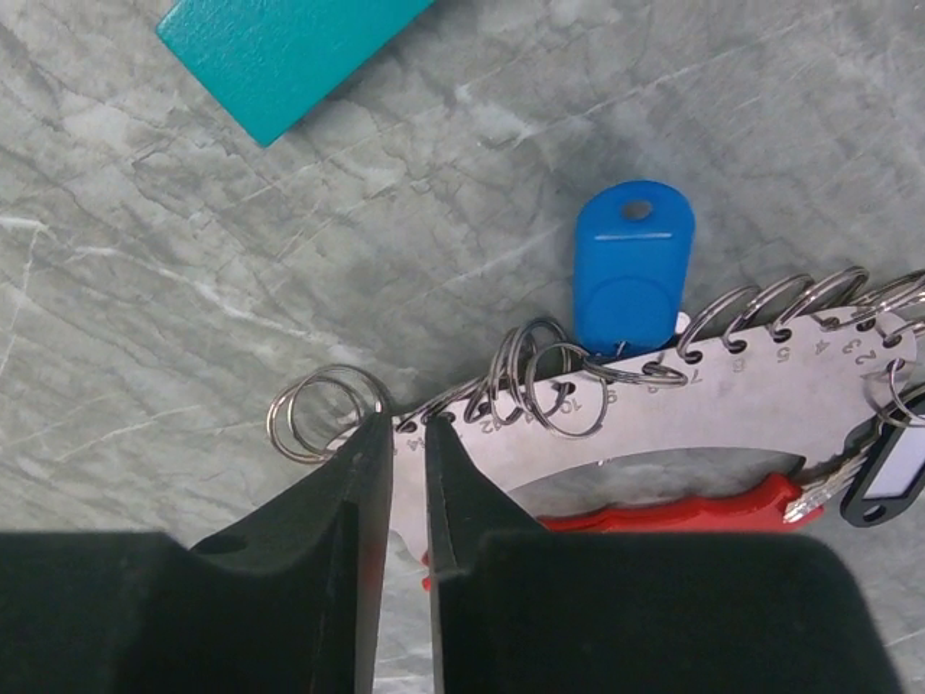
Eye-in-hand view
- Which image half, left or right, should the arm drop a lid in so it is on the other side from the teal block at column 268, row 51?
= right
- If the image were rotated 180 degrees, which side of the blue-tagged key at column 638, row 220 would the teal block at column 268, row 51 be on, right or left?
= right
